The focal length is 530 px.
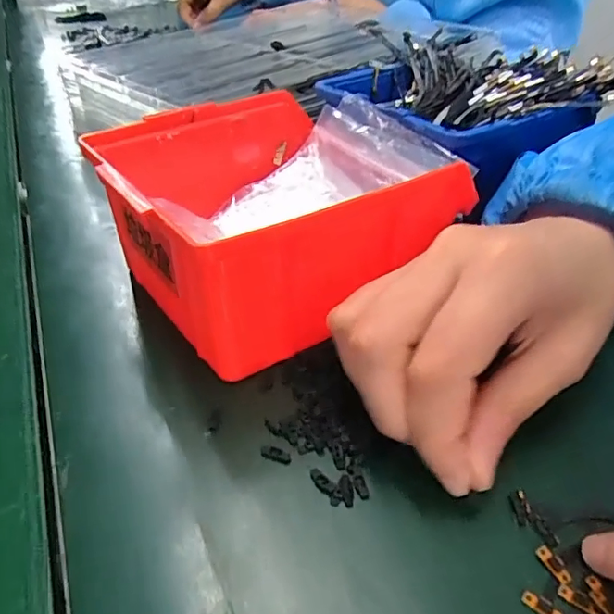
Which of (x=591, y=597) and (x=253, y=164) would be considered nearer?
(x=591, y=597)

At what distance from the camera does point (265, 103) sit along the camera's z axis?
290 millimetres

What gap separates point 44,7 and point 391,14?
572 millimetres

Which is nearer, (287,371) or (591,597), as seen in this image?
(591,597)

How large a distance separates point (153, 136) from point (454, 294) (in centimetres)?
17.3

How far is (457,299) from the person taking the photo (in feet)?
0.522

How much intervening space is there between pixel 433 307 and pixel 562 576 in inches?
3.29

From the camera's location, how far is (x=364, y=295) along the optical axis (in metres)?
0.178

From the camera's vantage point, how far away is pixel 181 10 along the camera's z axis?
69.5cm

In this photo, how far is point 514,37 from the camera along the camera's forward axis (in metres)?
0.565

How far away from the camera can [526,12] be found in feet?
1.803

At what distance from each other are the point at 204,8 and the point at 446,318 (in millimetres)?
672

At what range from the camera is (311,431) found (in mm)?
189

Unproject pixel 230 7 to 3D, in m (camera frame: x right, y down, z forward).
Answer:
(-0.100, -0.384, 0.707)

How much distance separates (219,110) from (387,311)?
0.168m

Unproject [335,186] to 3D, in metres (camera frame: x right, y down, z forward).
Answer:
(0.015, -0.062, 0.281)

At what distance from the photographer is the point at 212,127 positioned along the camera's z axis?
0.278 metres

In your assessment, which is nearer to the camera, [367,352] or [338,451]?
[367,352]

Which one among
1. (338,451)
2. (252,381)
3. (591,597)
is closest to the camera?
(591,597)

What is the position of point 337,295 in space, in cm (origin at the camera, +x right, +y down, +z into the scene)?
(1.2, -0.4, 21.0)

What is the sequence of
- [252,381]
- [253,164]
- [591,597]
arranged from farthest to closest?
[253,164] > [252,381] > [591,597]

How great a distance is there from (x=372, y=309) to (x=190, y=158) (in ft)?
0.505

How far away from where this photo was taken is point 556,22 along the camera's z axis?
0.559 meters
